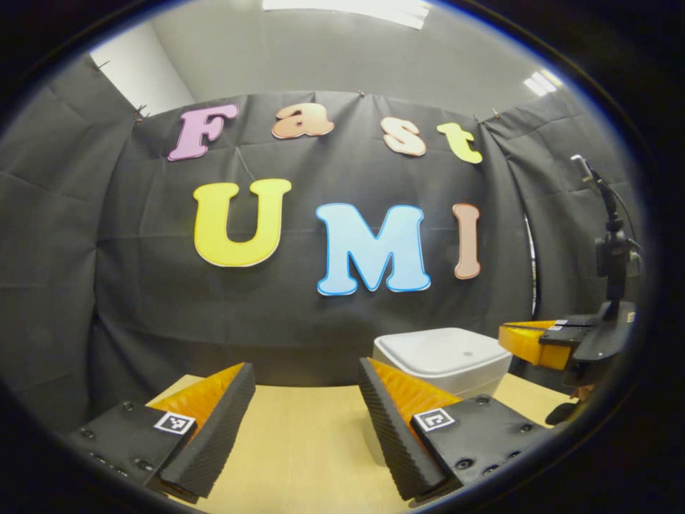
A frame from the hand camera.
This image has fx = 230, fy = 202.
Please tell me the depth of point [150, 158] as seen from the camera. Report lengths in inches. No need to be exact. 26 in
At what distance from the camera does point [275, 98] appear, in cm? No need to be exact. 78 cm
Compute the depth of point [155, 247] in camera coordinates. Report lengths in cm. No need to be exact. 63 cm
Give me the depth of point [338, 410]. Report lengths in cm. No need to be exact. 53 cm
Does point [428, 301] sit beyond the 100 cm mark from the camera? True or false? false
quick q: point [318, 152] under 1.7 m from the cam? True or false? true
